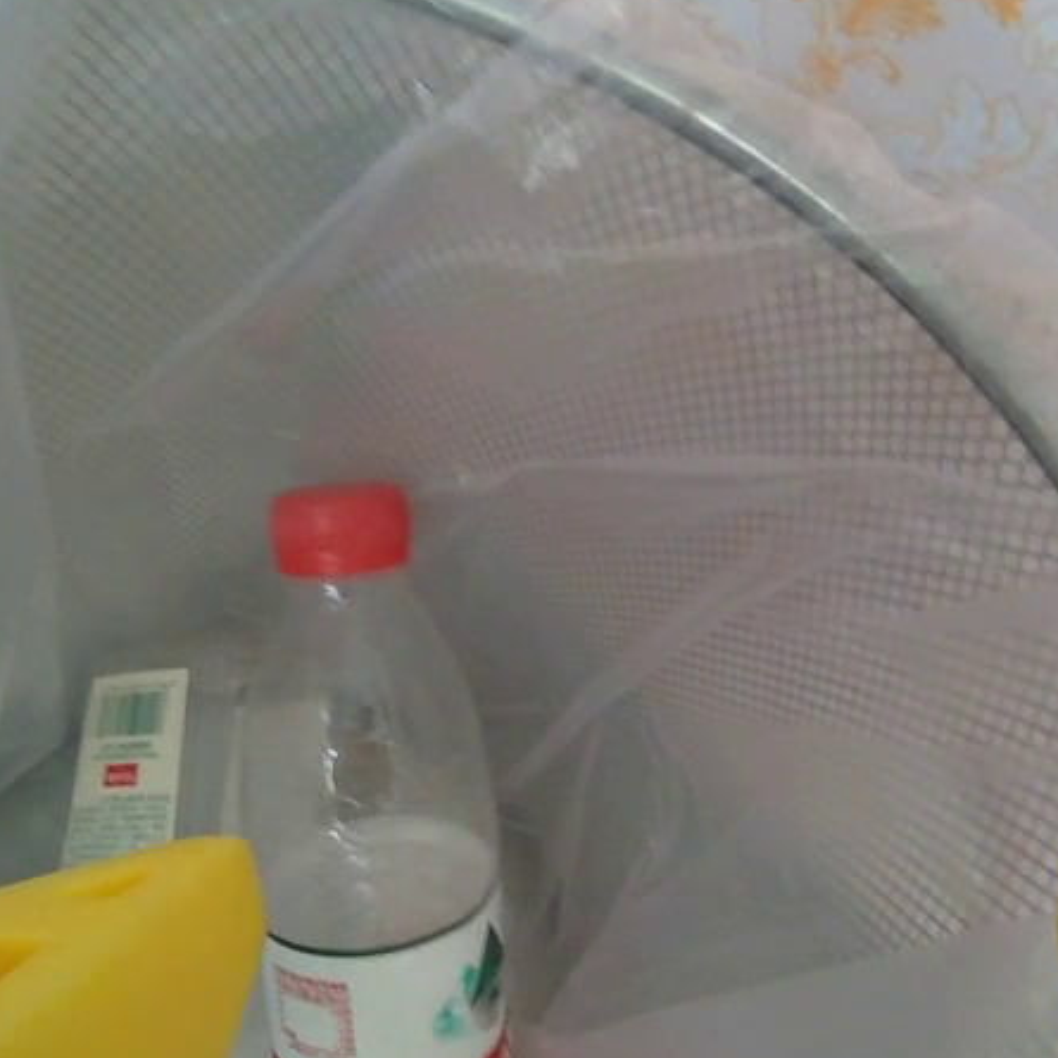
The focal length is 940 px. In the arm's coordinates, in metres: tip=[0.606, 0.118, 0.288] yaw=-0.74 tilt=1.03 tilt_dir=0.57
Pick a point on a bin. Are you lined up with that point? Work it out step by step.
Bin: at (971, 369)
Spot straight below the gripper: (413, 989)
Gap right in the picture ≈ 0.047 m
Gap up in the picture ≈ 0.076 m
Picture right, in the arm's axes = (cos(yaw), sin(yaw)) = (cos(-0.74), sin(-0.74)) = (0.738, -0.674)
Picture up, in the arm's axes = (-sin(yaw), cos(yaw)) = (0.674, 0.738)
Move = gap right × picture right + gap up × picture up = 0.047 × (0.738, -0.674) + 0.076 × (0.674, 0.738) = (0.086, 0.024) m
Goal = tip + move = (0.606, 0.118) + (0.086, 0.024) = (0.692, 0.142) m
Length of the move = √(0.086² + 0.024²) = 0.089 m
Lined up (within 0.02 m)? 0.089 ≥ 0.02, so no
